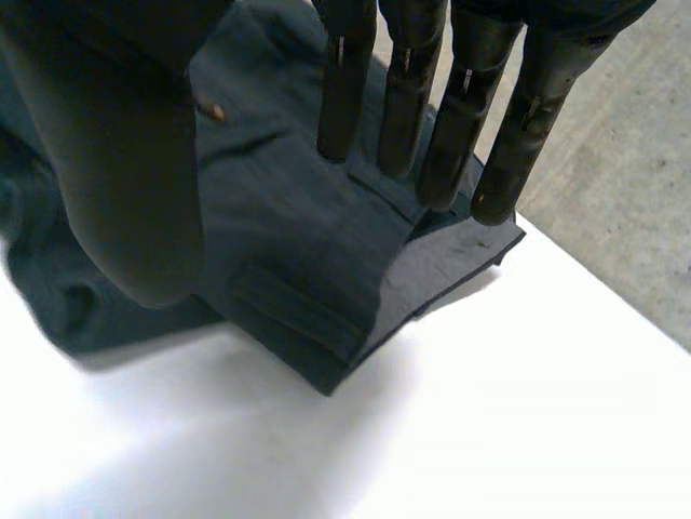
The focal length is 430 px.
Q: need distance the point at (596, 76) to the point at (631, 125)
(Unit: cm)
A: about 7.9 cm
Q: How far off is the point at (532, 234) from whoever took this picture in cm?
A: about 57.8 cm
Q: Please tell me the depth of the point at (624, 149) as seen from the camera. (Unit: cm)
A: about 53.2 cm
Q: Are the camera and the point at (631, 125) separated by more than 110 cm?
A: no
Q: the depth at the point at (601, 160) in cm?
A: about 55.0 cm
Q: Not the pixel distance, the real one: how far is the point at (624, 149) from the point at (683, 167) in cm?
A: about 6.6 cm
